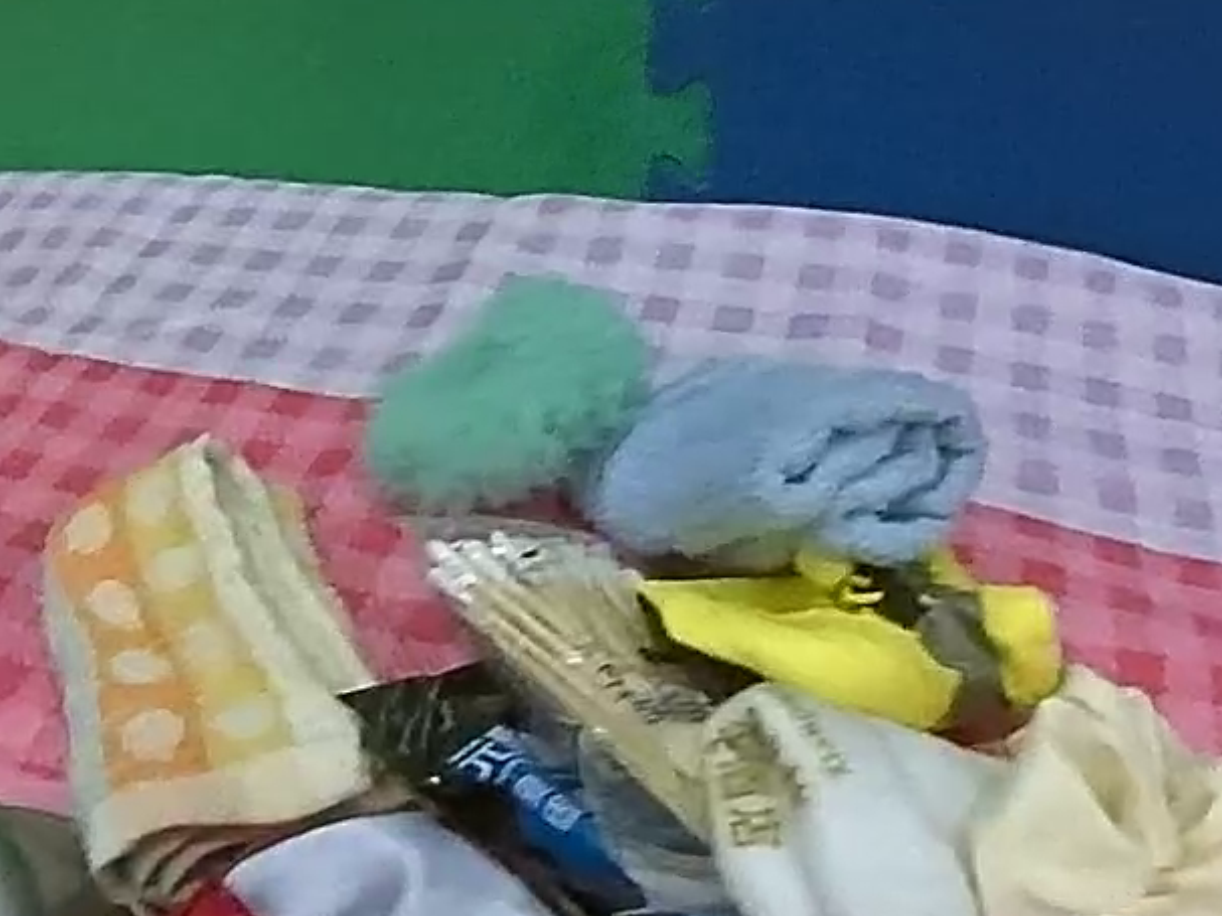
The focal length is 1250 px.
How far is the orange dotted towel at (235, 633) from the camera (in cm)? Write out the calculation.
True size ≈ 7.0 cm
Opposite edges: (61, 692), (340, 599)
Size in pixels = √((340 - 61)² + (692 - 599)²) = 294 px
Distance = focal length · true size / size in pixels = 1250 · 7.0 / 294 = 29.8 cm
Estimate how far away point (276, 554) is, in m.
0.308
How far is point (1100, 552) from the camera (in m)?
0.330
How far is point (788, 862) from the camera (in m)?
0.212
